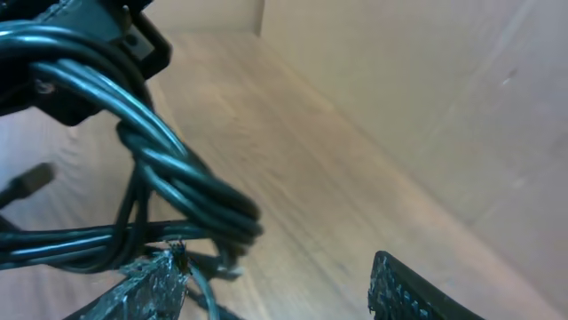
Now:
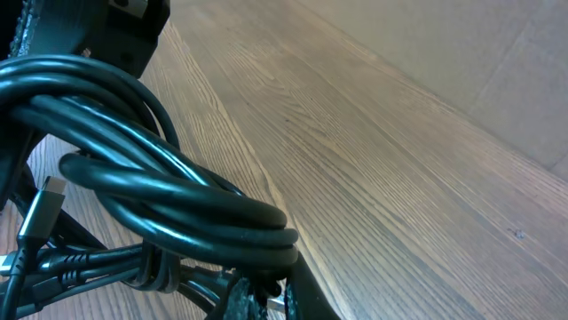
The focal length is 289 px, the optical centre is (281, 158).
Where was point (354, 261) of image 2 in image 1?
[293, 307]
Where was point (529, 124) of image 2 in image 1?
[455, 185]
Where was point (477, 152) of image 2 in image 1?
[413, 206]
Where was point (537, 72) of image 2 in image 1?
[461, 142]
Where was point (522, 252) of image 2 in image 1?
hidden
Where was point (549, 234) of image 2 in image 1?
[465, 286]
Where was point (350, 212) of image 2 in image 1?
[294, 257]
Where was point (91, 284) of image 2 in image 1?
moved
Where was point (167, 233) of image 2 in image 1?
moved
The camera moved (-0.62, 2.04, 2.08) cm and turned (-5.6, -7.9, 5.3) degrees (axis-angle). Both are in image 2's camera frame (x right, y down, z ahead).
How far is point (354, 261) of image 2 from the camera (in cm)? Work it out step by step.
In image 1: (293, 307)
Lens distortion: small
With the camera's turn undone = (293, 307) rotated by (5.6, 7.9, -5.3) degrees = (344, 272)
Shift in y = 272 − 261 = 11 px
Pixels from centre = 272 − 158 = 114 px
Depth = (focal length × move down − pixels from centre × move ahead) ÷ shift = (289 × 2.04 − 114 × 2.08) ÷ 11 = (589.56 − 237.12) ÷ 11 = 352.44 ÷ 11 = 32.0 cm
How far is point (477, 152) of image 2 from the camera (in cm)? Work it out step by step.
In image 1: (413, 206)
Lens distortion: small
With the camera's turn undone = (413, 206) rotated by (5.6, 7.9, -5.3) degrees = (466, 165)
Shift in y = 165 − 152 = 13 px
Pixels from centre = 165 − 158 = 7 px
Depth = (focal length × move down − pixels from centre × move ahead) ÷ shift = (289 × 2.04 − 7 × 2.08) ÷ 13 = (589.56 − 14.56) ÷ 13 = 575 ÷ 13 = 44.2 cm
